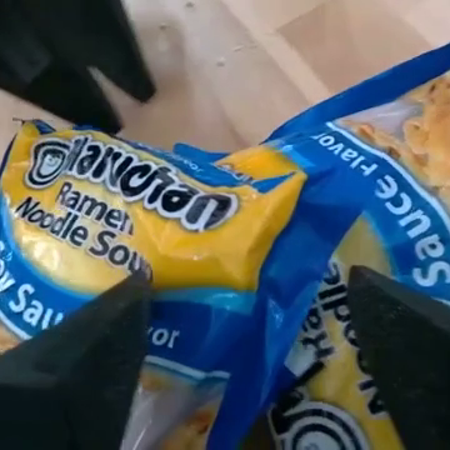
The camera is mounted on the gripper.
- Quick one: lateral offset from the jaws to the blue packet at x=438, y=149? Report lengths in cm.
- Right: 5.2 centimeters.
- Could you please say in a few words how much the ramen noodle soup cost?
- Can't tell from the photo.
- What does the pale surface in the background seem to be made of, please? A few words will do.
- Light-coloured wood
- In the wrist-mounted camera's picture, how far above or below the tool's aim does the blue packet at x=438, y=149 appear? Report lengths in cm.
- Up: 3.6 centimeters.
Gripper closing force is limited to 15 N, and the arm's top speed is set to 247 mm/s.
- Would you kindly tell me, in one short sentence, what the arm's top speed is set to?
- The arm's top speed is set to 247 mm/s.
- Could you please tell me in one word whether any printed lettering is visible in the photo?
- Yes
